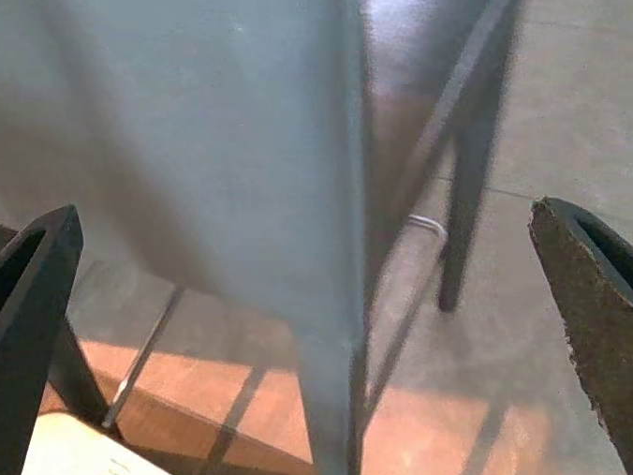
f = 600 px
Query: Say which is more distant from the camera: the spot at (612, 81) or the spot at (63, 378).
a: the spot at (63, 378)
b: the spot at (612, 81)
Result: b
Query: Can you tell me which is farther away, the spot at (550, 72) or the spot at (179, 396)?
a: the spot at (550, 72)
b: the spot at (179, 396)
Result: a
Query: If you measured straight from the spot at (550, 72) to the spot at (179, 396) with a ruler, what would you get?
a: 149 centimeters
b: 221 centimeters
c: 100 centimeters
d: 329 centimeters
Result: c
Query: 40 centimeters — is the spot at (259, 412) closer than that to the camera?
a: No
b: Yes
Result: a
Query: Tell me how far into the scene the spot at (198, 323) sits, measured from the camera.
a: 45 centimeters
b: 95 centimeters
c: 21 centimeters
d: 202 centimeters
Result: b
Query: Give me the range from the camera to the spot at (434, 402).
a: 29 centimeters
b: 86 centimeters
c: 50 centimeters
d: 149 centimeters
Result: b
